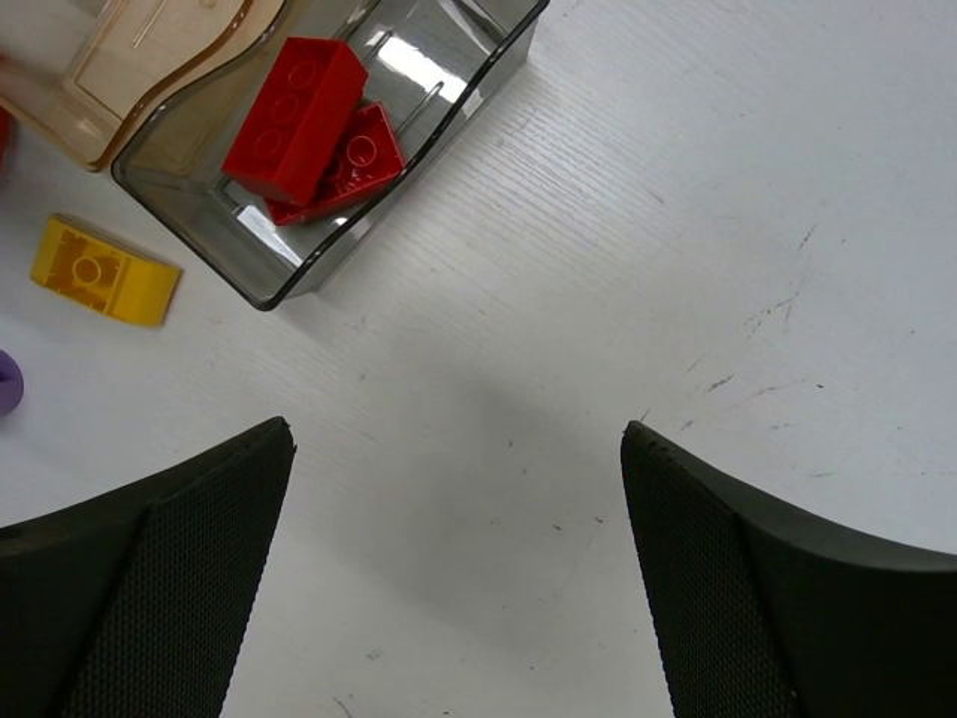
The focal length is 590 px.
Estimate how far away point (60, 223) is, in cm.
26.4
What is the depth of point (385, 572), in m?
0.31
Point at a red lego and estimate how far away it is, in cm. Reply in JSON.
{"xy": [284, 145], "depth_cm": 22.8}
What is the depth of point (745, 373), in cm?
29.1
